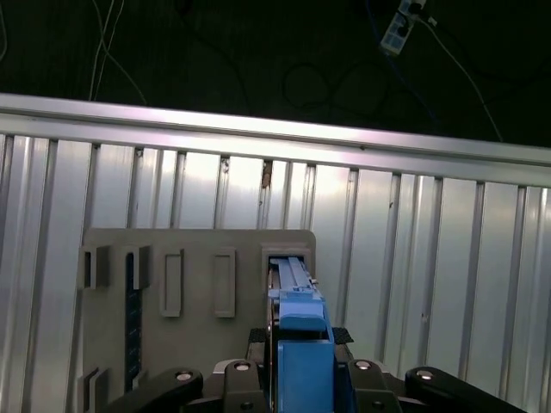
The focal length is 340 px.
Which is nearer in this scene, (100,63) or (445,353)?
(445,353)

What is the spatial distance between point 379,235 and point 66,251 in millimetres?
287

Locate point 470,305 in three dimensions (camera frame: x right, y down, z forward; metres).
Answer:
(0.183, 0.087, 0.315)

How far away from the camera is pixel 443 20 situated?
1147mm

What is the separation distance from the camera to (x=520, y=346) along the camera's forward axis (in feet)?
1.031

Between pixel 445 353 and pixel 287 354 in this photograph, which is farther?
pixel 445 353

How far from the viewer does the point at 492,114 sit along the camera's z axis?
3.787 feet

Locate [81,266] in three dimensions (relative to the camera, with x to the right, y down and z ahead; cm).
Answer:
(-16.0, 4.5, 28.0)

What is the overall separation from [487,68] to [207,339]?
4.294ft

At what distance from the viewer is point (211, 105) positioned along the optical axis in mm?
1140

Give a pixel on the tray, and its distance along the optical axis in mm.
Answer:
(199, 345), 301 mm

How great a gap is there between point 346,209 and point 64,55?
4.125ft

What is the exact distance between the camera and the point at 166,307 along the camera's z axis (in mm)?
293

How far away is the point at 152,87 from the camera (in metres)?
1.141

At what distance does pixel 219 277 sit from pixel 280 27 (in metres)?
1.084

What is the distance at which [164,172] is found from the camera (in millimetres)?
313

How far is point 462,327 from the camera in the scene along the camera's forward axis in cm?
31.4

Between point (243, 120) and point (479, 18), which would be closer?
point (243, 120)
